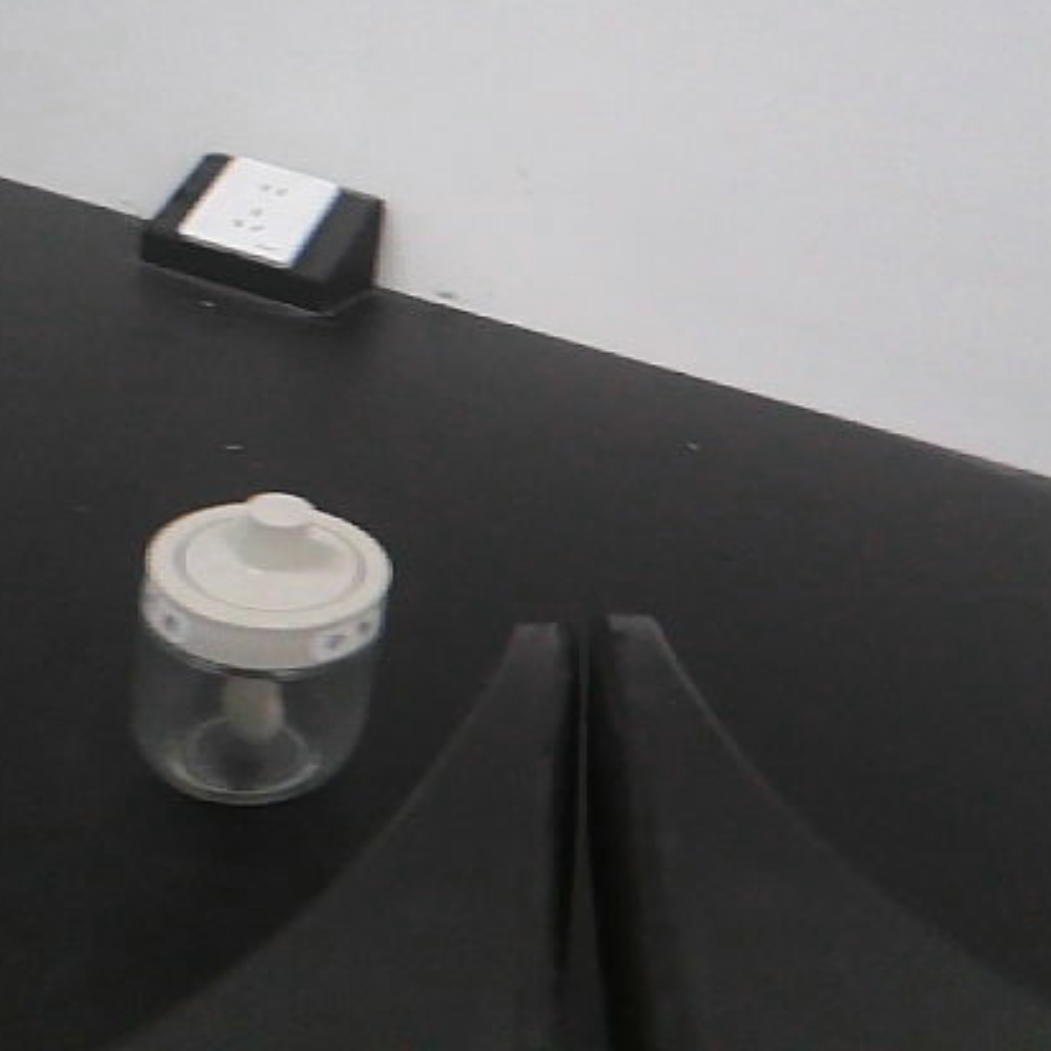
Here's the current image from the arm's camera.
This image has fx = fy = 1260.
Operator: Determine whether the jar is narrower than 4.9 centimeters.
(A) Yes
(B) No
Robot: B
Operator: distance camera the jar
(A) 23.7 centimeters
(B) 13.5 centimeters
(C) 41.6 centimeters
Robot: C
